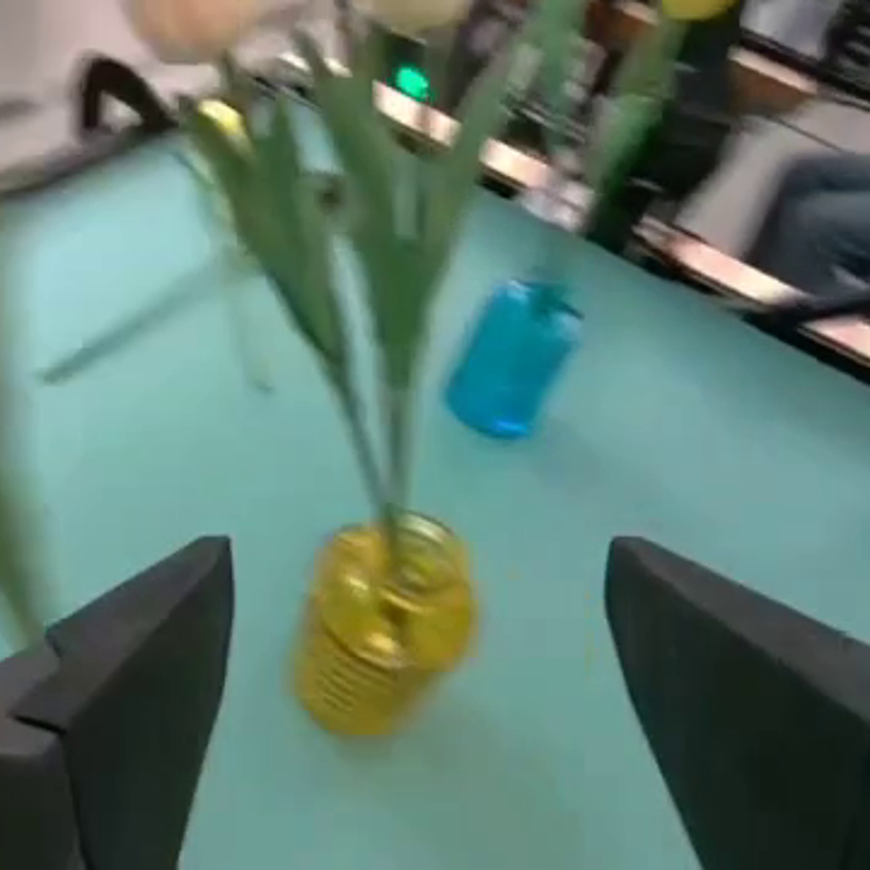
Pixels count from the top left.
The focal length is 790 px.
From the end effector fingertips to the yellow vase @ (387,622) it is 0.205 metres.
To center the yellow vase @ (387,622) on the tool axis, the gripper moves 0.001 metres to the right and 0.116 metres down.
